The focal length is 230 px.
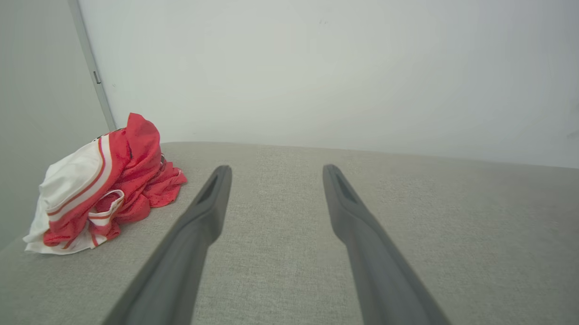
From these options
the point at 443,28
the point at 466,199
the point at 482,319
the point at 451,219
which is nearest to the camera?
the point at 482,319

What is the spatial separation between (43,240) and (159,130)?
570 mm

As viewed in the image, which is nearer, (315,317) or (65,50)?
(315,317)

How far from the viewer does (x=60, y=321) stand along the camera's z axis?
0.186m

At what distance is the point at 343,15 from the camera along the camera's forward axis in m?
0.547

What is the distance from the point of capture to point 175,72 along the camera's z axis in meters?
0.644

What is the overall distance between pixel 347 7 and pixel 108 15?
0.630 metres

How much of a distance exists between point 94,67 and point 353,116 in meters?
0.772

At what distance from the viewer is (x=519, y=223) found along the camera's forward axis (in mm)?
299

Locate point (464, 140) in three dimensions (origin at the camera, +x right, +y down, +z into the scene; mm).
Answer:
(506, -64, 661)

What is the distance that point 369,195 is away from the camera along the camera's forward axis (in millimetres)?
342

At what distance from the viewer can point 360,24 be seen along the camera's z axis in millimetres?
552

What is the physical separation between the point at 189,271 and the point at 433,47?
70.4cm

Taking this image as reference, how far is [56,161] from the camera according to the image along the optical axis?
1.847 ft

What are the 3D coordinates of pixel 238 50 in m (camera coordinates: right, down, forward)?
(-0.134, -0.298, 0.603)

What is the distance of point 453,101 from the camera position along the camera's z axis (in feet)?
2.021

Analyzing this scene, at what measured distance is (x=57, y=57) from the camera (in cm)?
54.0

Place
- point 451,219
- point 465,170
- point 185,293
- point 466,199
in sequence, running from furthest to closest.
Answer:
point 465,170 > point 466,199 > point 451,219 > point 185,293

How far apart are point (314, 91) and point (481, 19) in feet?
1.411

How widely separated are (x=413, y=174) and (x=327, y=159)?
0.151 m

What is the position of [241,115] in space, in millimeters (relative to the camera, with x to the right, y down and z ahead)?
(-144, -141, 688)

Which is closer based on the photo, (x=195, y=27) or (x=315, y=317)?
(x=315, y=317)
